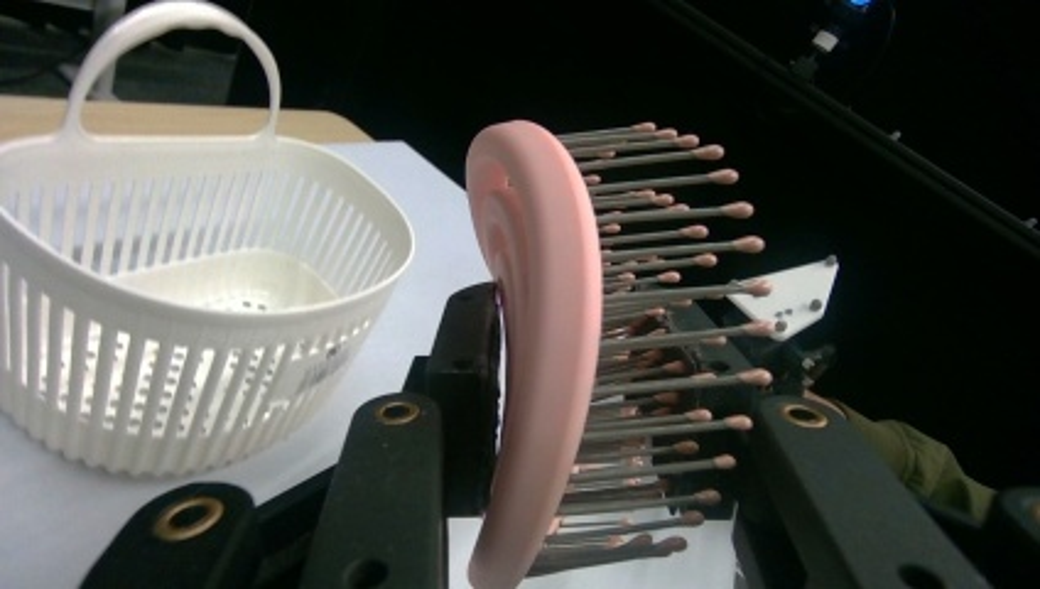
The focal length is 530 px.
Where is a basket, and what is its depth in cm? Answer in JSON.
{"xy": [207, 251], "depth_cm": 28.4}
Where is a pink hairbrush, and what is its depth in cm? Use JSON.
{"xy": [582, 271], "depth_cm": 6.4}
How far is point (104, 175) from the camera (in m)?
0.21
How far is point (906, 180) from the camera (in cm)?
106.4
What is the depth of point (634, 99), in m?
1.26
